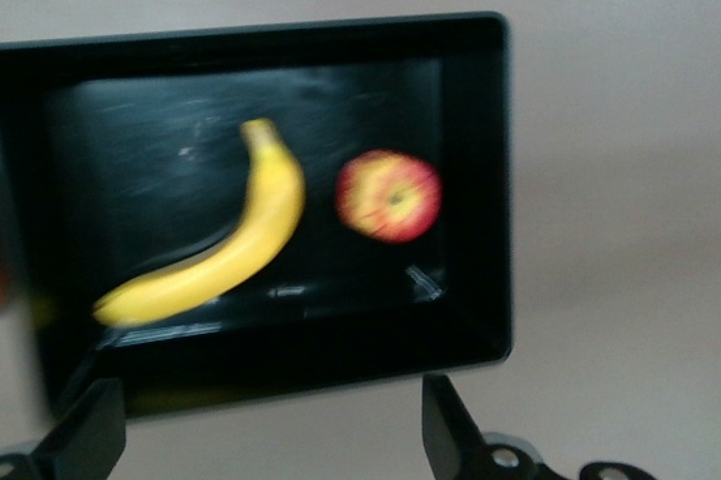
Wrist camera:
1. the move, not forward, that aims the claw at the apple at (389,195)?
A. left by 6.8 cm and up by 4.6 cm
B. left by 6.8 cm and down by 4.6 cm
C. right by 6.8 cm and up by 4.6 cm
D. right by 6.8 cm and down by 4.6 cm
C
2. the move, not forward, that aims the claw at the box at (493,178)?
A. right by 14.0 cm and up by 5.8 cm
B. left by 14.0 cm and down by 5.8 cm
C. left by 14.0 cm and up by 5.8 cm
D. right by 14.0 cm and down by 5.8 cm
A
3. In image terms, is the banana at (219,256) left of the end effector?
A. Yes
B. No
A
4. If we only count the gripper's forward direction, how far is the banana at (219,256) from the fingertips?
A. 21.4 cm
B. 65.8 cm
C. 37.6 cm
A
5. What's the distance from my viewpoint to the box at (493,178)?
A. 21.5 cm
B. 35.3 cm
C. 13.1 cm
B
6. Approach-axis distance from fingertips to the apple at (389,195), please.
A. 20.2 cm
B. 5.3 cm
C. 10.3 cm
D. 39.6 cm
A
